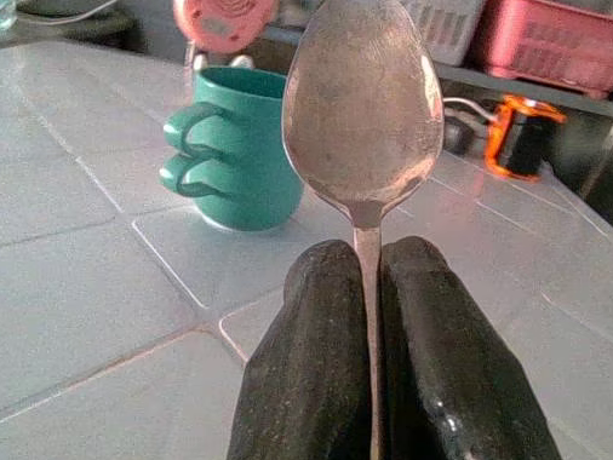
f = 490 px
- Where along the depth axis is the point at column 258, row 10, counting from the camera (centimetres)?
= 71.4
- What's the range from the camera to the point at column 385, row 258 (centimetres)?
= 9.9
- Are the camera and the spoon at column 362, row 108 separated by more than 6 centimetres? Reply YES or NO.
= YES
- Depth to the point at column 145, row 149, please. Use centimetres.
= 42.8
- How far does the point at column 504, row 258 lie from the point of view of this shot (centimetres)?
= 37.5
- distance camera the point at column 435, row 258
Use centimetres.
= 8.8
